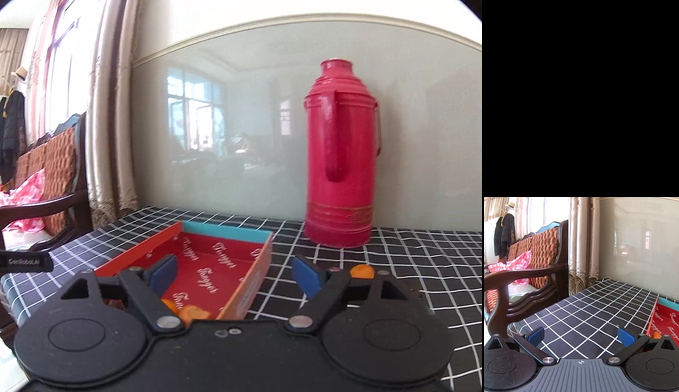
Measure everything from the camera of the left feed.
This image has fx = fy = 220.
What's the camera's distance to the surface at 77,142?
671mm

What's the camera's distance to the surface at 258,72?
495mm

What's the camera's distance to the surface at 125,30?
520mm

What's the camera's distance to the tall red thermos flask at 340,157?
330mm

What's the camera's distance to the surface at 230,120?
559mm

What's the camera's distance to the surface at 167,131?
645mm

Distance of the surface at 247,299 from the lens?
229mm

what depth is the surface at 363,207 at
359mm

